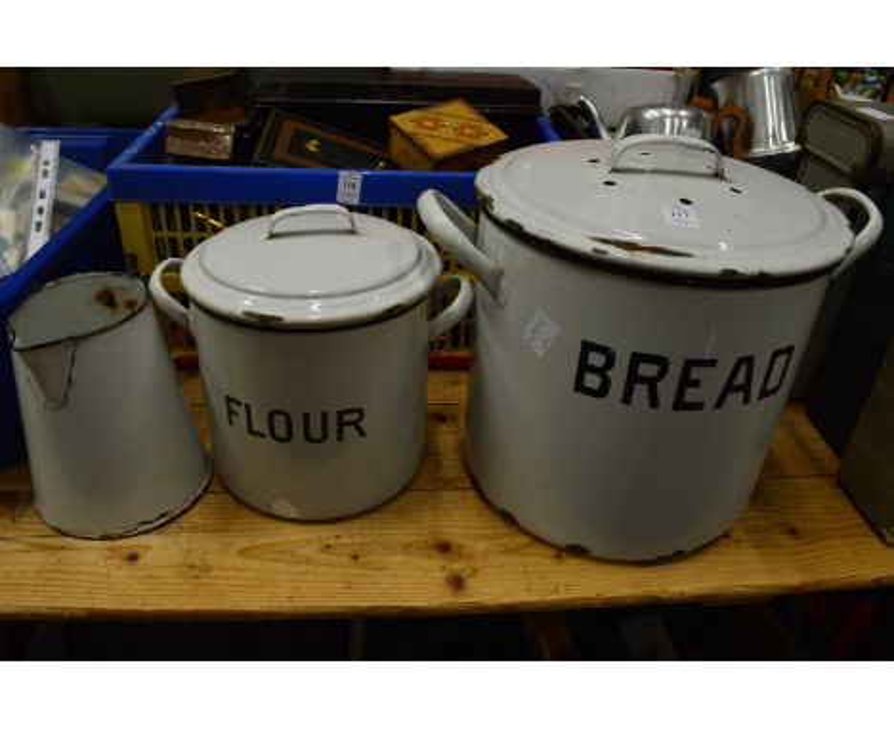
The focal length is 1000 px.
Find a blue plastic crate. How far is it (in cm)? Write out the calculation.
Location: (260, 192)
Opposite edges: (111, 195), (474, 214)
Size in pixels = √((474 − 111)² + (214 − 195)²) = 363 px
Real size ≈ 38.9 cm
Depth = focal length × real size ÷ size in pixels = 1000 × 38.9 ÷ 363 = 107.2 cm
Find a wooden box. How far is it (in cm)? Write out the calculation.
Location: (316, 146)
Opposite edges: (260, 138), (388, 159)
Size in pixels = √((388 − 260)² + (159 − 138)²) = 130 px
Real size ≈ 14.8 cm
Depth = focal length × real size ÷ size in pixels = 1000 × 14.8 ÷ 130 = 113.8 cm
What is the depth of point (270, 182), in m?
1.056
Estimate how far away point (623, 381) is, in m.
0.841
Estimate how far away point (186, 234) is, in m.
1.094
